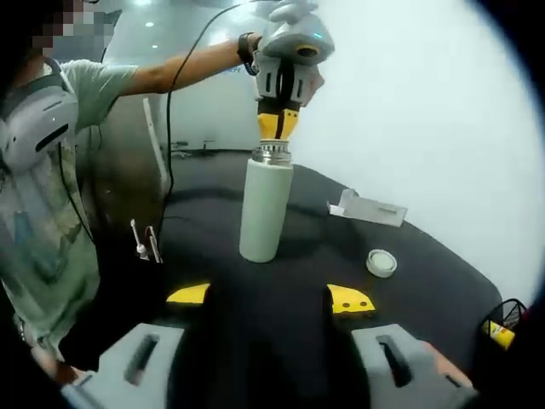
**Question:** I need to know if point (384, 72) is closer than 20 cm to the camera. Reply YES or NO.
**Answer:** NO

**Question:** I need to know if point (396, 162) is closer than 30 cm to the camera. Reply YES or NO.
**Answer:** NO

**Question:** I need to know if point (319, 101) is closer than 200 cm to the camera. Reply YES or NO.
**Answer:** YES

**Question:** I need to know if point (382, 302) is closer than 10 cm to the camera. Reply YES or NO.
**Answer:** NO

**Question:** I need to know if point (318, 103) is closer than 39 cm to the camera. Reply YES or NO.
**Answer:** NO

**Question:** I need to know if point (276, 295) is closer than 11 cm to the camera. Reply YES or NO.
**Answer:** NO

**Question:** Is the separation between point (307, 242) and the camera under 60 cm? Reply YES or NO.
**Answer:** YES

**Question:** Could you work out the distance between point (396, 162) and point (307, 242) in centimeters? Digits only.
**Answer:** 48.1

